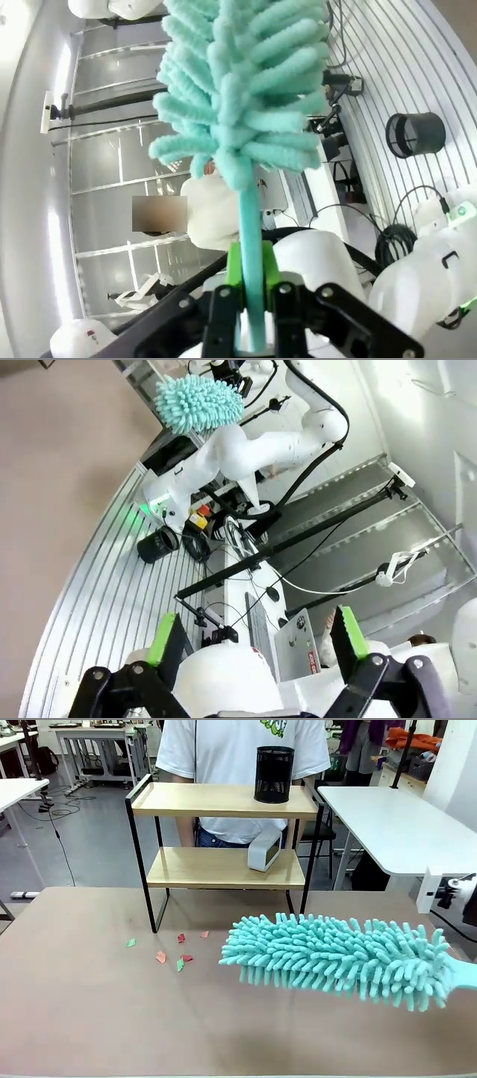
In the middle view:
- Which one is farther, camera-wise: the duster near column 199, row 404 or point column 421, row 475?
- Point column 421, row 475.
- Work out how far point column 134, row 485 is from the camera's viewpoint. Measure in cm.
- About 88.0 cm.
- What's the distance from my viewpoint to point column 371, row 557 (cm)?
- About 270.8 cm.
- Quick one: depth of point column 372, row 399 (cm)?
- About 286.5 cm.
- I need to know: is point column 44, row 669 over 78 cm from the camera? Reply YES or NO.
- NO.
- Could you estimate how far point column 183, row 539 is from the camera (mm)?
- About 1024 mm.
